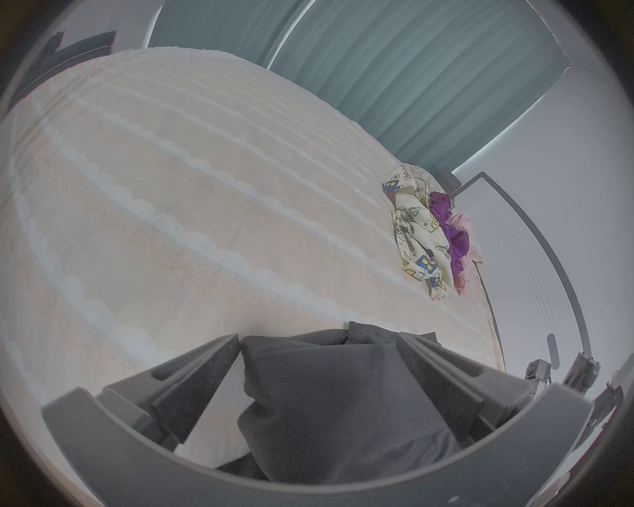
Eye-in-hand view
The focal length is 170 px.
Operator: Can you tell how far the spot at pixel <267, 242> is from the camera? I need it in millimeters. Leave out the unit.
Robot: 141
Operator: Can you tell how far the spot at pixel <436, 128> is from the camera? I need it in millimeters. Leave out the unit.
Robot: 1026
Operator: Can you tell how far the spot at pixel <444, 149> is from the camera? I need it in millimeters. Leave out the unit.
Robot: 1150
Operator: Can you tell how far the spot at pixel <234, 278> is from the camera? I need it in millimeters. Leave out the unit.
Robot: 111
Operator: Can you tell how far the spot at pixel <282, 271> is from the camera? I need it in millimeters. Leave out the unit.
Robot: 135
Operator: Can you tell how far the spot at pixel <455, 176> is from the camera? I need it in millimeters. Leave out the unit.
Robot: 1171
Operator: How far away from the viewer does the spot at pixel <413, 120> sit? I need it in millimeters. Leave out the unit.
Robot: 1029
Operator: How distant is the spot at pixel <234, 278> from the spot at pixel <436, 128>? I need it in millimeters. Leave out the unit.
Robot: 1736
